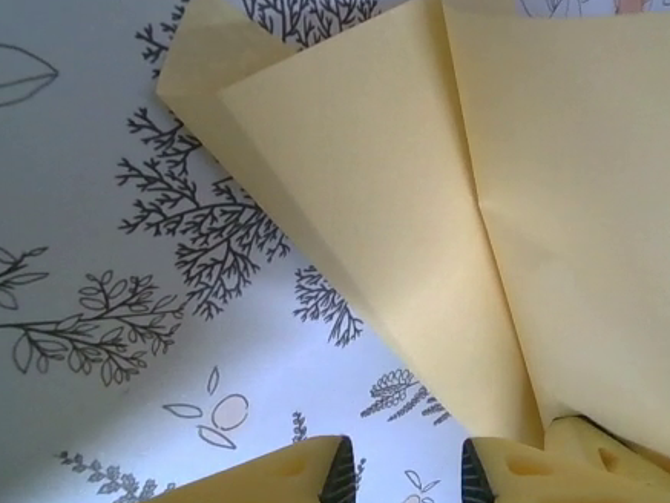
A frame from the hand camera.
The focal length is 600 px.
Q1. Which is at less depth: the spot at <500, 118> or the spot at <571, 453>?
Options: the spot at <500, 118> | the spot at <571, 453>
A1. the spot at <500, 118>

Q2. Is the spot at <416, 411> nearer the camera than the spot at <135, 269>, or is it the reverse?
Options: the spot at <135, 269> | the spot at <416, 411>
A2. the spot at <135, 269>

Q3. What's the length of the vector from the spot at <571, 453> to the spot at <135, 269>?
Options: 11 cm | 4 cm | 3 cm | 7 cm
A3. 11 cm

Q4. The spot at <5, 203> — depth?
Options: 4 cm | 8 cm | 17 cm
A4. 8 cm

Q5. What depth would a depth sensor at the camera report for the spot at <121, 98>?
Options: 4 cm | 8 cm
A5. 8 cm

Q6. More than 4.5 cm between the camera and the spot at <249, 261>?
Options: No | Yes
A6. Yes

